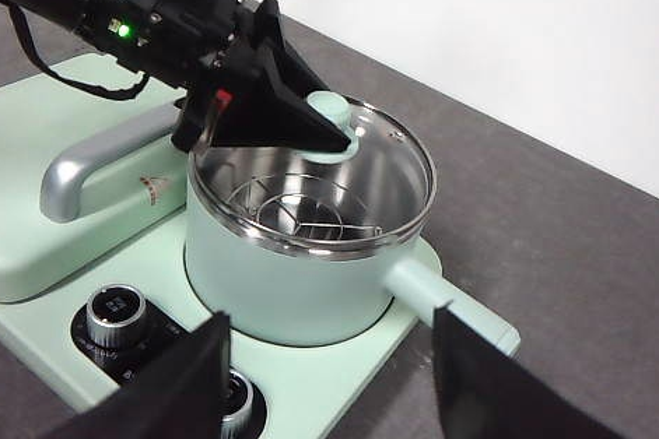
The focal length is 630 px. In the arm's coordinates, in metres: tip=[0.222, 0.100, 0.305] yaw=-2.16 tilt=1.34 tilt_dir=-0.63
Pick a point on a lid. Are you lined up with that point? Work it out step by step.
Lid: at (342, 206)
Spot straight below the gripper: below the picture
Error right in the picture: about 0.038 m
Error up in the picture: about 0.277 m
Picture right, in the arm's axes = (cos(yaw), sin(yaw)) = (cos(-2.16), sin(-2.16)) = (-0.556, -0.831)
Picture up, in the arm's axes = (-sin(yaw), cos(yaw)) = (0.831, -0.556)
Move = error right * picture right + error up * picture up = 0.038 * (-0.556, -0.831) + 0.277 * (0.831, -0.556) = (0.209, -0.186) m
Goal = tip + move = (0.222, 0.100) + (0.209, -0.186) = (0.431, -0.086) m
Length of the move = sqrt(0.209^2 + (-0.186)^2) = 0.280 m
Lined up (within 0.02 m)? 0.280 >= 0.02, so no
